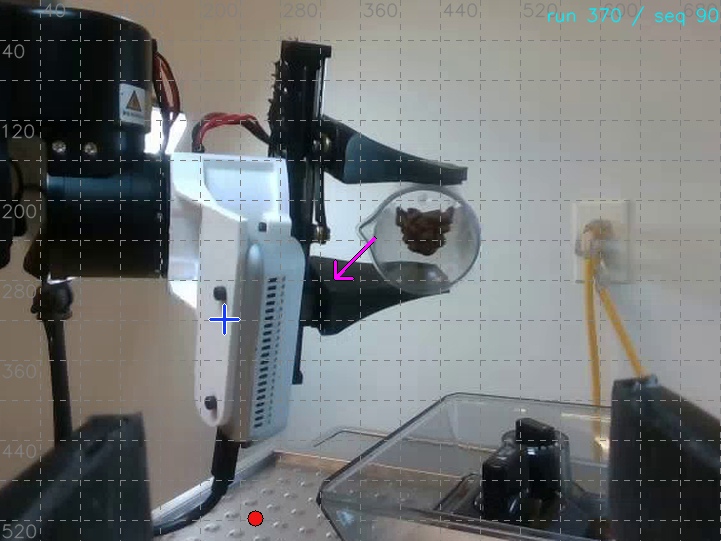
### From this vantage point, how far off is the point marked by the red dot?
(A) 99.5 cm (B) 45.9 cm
(B)

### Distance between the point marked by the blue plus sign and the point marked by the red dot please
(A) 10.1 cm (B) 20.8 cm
(B)

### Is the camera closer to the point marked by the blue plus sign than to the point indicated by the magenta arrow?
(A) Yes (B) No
(A)

